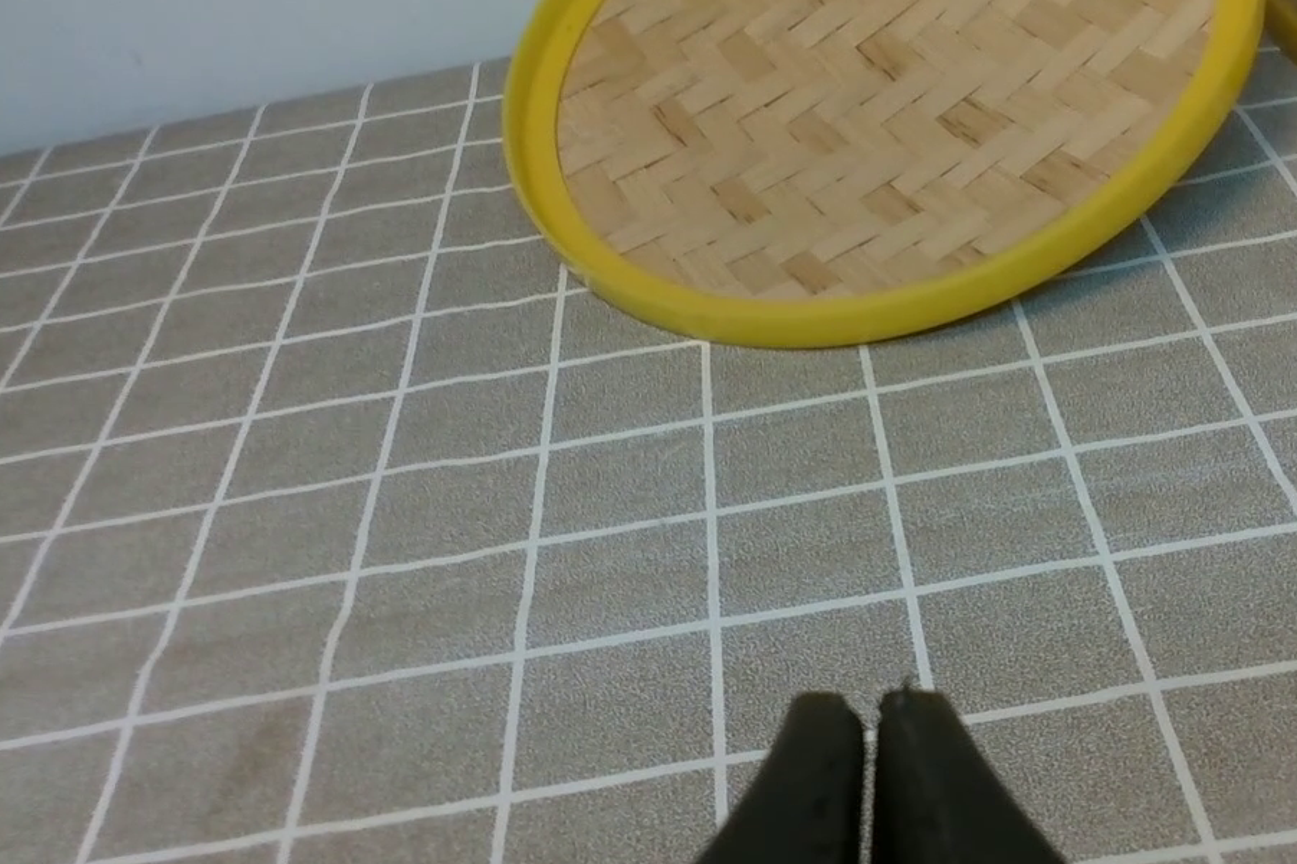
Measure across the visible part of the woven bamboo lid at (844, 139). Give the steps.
Actual size ≈ 23.9 cm
Edges: (506, 139), (1211, 139)
Size in pixels = 1211 - 506 = 705 px
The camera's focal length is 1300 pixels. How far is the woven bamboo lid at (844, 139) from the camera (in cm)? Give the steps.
Depth = focal length · actual size / size in pixels = 1300 · 23.9 / 705 = 44.1 cm
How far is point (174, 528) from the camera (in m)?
0.36
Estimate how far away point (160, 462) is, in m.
0.39
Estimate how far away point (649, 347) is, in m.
0.40
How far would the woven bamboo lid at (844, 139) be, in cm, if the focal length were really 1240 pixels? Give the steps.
Depth = focal length · actual size / size in pixels = 1240 · 23.9 / 705 = 42.0 cm
